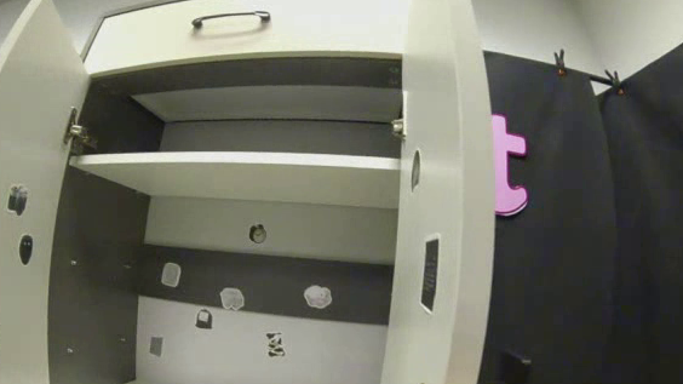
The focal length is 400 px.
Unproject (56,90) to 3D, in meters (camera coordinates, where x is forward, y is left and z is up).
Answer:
(0.439, 0.402, 0.189)

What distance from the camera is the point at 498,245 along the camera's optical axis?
0.902 meters

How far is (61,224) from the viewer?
0.488 meters

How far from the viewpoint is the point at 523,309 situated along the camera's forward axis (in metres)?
0.839

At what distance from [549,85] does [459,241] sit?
1.153 m

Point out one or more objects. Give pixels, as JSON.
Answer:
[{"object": "shoe cabinet", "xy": [256, 201]}]

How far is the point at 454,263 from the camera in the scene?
0.165 metres

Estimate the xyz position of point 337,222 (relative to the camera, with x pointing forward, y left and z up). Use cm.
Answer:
(77.8, 0.8, -6.9)

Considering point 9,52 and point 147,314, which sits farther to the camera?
point 147,314

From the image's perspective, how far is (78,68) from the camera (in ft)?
1.591

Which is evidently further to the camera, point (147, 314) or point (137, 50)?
point (147, 314)

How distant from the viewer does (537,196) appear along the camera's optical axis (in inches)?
36.79

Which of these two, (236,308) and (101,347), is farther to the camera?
(236,308)

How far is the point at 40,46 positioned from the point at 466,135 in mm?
541

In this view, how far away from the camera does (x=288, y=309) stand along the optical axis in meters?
0.733

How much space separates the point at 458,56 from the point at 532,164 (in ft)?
2.967

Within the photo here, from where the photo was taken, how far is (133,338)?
2.294 feet

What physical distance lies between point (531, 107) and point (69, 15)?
2.335 m
